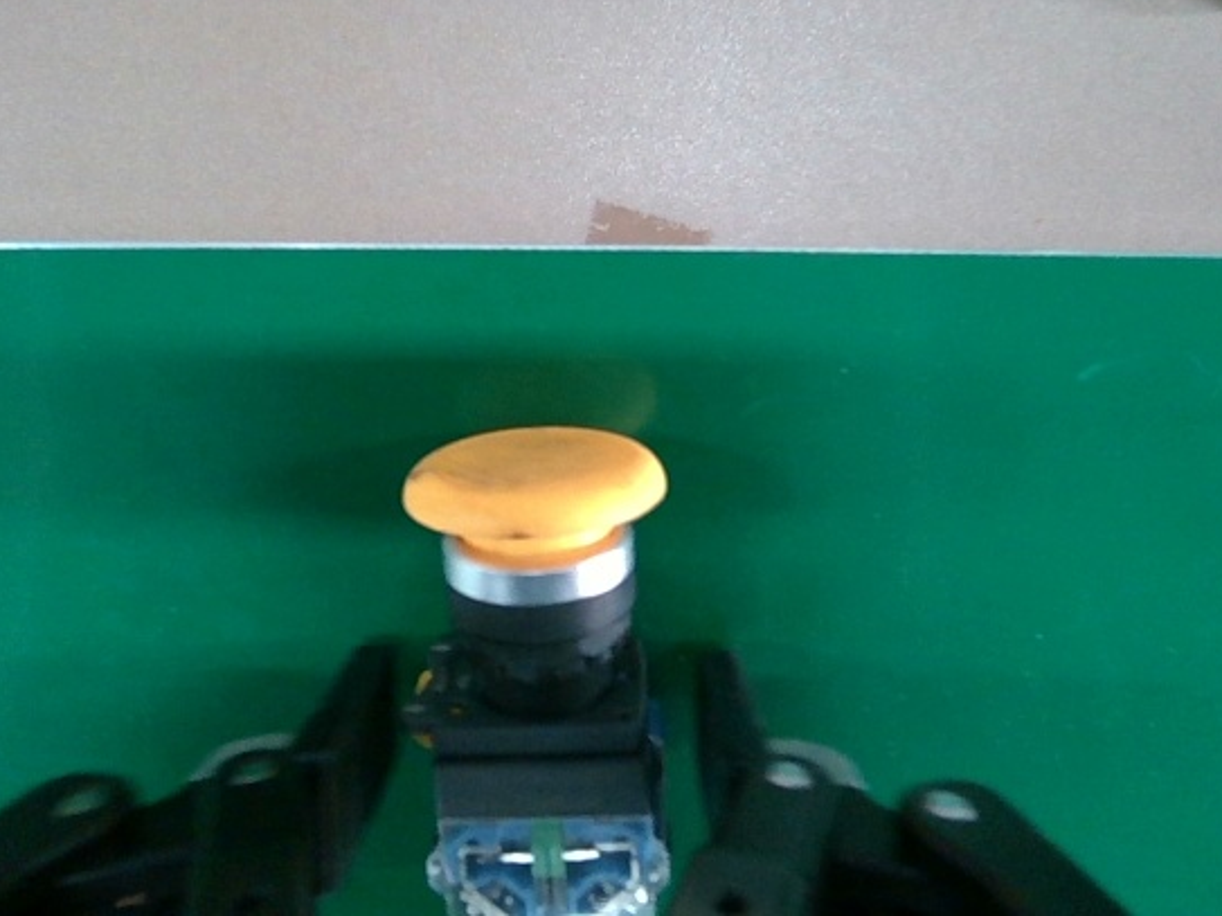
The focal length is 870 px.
What is the longest dimension of the yellow-orange-capped button at pixel (529, 498)? -> About 3.8 cm.
